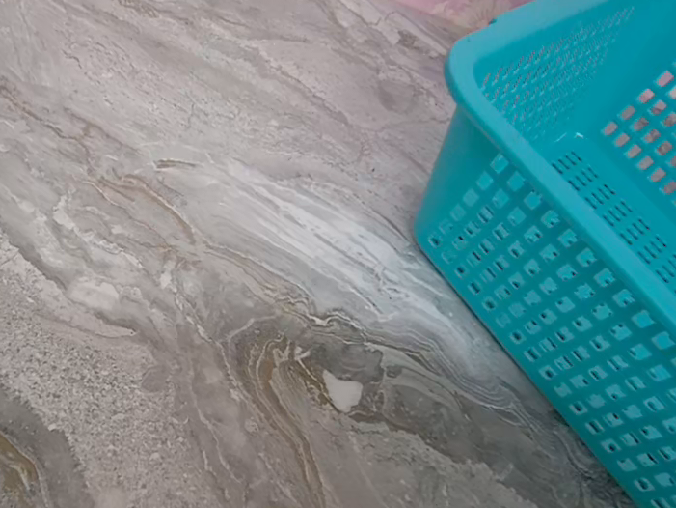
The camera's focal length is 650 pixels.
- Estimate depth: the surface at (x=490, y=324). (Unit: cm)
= 38.3
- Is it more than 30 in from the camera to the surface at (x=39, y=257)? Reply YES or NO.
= NO
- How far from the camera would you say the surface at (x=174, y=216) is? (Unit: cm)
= 33.8
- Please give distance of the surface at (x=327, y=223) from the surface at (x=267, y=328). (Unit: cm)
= 8.0
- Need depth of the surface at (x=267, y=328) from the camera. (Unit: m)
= 0.327
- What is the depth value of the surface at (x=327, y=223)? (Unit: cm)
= 38.3
